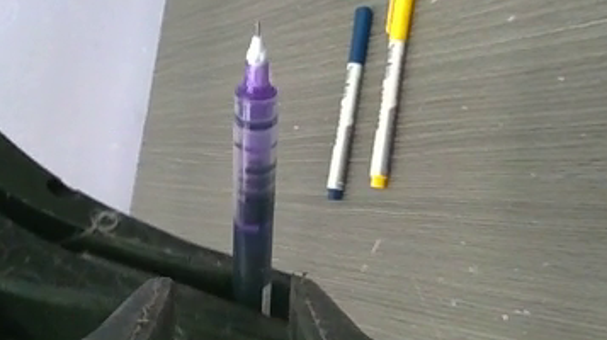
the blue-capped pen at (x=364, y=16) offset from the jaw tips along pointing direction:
333 mm.
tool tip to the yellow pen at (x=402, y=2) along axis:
312 mm.
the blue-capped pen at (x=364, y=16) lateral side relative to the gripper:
Right.
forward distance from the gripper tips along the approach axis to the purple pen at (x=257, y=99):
25 mm.
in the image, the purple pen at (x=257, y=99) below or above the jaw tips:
Above.
